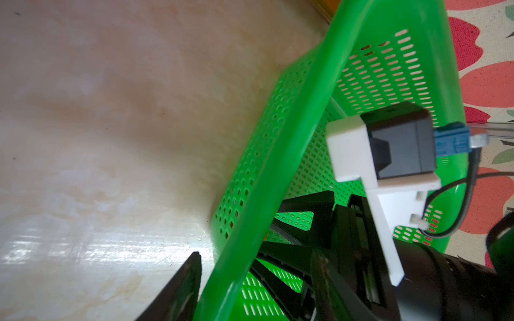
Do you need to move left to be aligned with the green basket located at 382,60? Nope
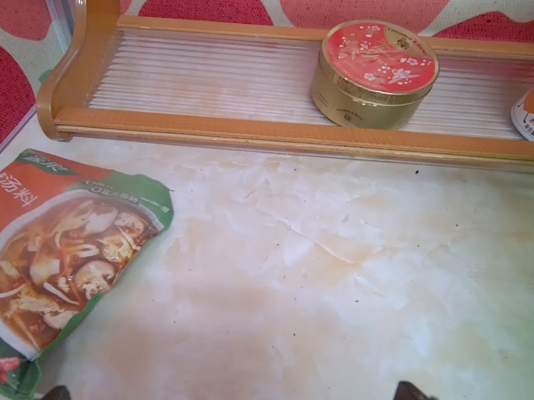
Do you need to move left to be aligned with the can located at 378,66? Nope
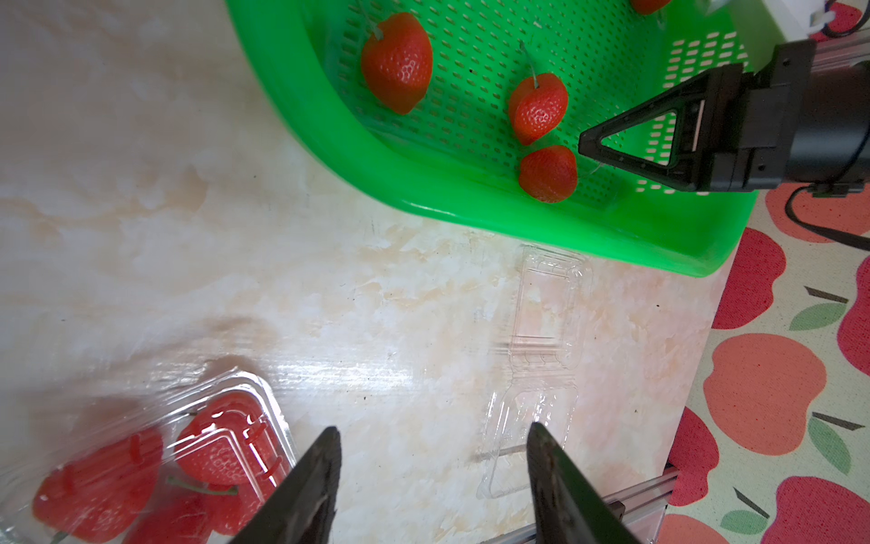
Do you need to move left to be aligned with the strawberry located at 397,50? Yep
